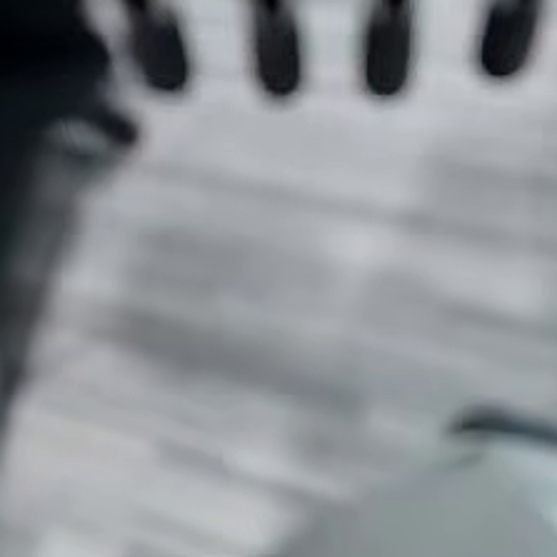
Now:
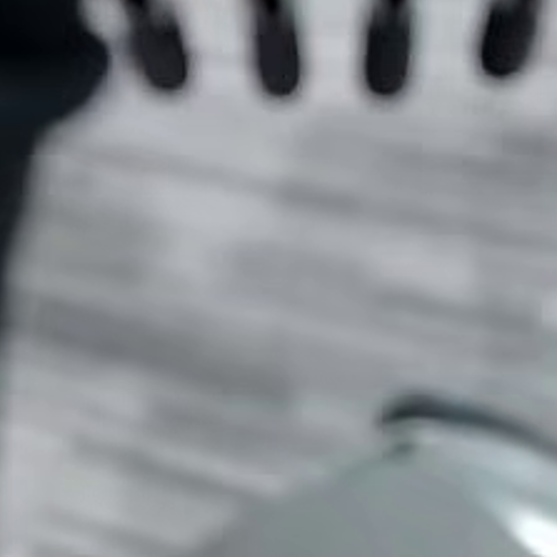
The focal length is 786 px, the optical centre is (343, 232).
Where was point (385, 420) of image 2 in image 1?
[452, 432]
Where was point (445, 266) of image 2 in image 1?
[512, 282]
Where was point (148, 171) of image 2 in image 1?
[223, 190]
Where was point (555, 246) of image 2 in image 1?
out of view
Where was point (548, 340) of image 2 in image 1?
out of view
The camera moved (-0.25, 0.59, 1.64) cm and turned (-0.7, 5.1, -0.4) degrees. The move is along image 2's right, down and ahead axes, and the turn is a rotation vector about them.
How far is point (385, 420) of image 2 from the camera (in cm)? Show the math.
In image 1: (452, 432)
Lens distortion: small
With the camera's turn undone = (452, 432) rotated by (0.7, -5.1, 0.4) degrees = (380, 421)
Disparity in x = 380 − 385 = -5 px, too small to triangulate
Depth by eye ≈ 57.9 cm
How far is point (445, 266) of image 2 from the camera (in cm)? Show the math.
In image 1: (512, 282)
Lens distortion: small
With the camera's turn undone = (512, 282) rotated by (0.7, -5.1, 0.4) degrees = (440, 273)
Disparity in y = 273 − 266 = 7 px, too small to triangulate
Depth by eye ≈ 59.7 cm
